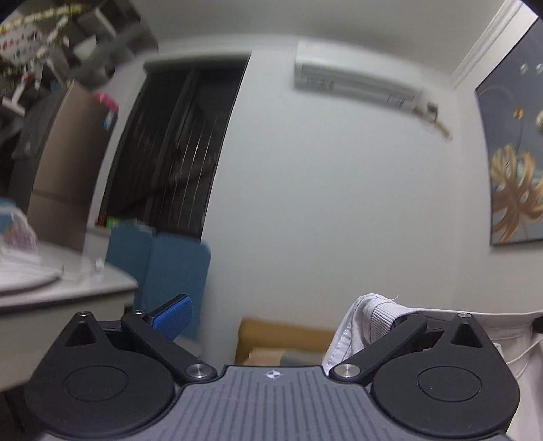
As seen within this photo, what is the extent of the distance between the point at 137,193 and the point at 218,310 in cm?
97.6

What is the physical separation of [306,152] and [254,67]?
2.485 feet

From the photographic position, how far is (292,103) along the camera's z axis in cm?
138.5

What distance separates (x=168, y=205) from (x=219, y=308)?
72.9 centimetres

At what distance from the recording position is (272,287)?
1.304 m

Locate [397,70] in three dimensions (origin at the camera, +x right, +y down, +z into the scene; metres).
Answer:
(0.745, -1.004, 1.156)

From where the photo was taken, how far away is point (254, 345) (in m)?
1.092

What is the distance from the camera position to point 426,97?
1303 mm

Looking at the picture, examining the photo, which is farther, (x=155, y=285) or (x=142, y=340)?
(x=155, y=285)

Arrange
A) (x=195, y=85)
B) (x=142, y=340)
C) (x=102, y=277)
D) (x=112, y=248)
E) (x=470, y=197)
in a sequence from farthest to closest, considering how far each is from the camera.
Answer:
(x=195, y=85) → (x=112, y=248) → (x=470, y=197) → (x=102, y=277) → (x=142, y=340)

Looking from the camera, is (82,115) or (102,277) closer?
(102,277)

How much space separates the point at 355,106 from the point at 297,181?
62.5cm

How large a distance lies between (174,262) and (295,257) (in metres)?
0.614

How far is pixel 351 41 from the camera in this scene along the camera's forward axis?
1381 mm

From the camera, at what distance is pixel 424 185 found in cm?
127.0

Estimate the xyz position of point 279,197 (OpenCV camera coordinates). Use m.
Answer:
(0.025, -0.204, 1.344)

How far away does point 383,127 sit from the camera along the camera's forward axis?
52.08 inches

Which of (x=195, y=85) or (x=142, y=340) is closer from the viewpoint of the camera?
(x=142, y=340)

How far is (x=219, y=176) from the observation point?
1391 mm

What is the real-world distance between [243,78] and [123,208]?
1.212m

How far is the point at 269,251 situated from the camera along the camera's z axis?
4.348ft

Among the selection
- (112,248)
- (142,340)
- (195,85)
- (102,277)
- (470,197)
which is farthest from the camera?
(195,85)

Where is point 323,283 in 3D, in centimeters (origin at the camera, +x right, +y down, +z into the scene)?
(25.3, 24.7, 128.2)
